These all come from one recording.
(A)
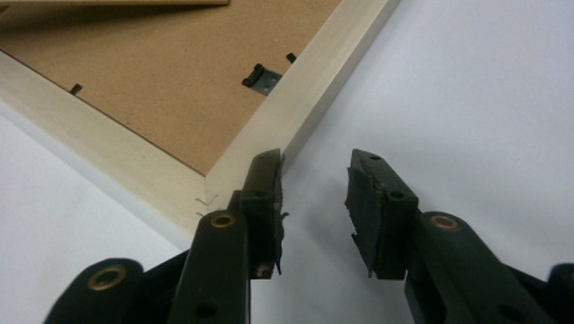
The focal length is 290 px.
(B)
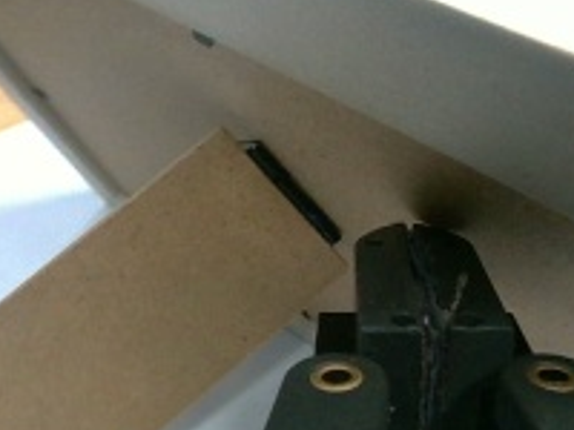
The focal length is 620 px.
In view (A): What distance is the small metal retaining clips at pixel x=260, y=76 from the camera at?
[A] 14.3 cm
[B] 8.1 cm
[A] 14.3 cm
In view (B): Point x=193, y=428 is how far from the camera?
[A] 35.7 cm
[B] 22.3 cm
[B] 22.3 cm
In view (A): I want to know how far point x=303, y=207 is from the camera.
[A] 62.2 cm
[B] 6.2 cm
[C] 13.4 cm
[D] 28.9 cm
[C] 13.4 cm
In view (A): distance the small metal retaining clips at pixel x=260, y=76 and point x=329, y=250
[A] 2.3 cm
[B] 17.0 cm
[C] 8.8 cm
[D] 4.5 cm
[C] 8.8 cm
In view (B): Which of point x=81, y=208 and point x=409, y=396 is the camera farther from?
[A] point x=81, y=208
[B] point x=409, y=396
[A] point x=81, y=208
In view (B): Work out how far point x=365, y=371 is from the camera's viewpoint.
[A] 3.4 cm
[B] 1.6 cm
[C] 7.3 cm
[C] 7.3 cm
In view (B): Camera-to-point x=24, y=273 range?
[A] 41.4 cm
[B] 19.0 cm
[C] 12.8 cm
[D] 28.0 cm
[D] 28.0 cm
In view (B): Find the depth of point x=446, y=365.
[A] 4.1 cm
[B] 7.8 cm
[B] 7.8 cm
